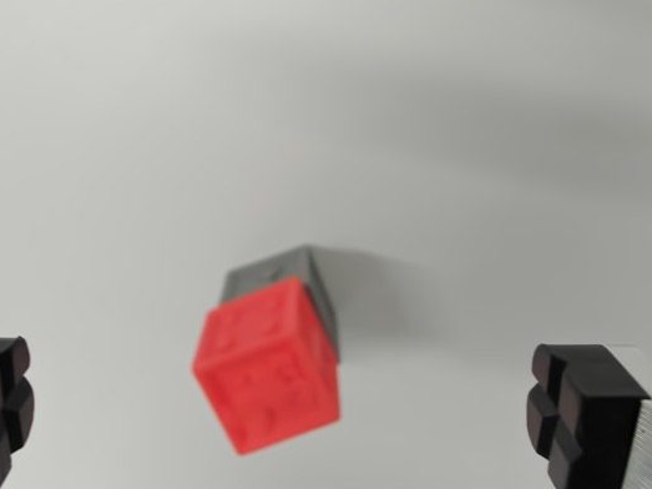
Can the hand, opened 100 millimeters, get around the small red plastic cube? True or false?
True
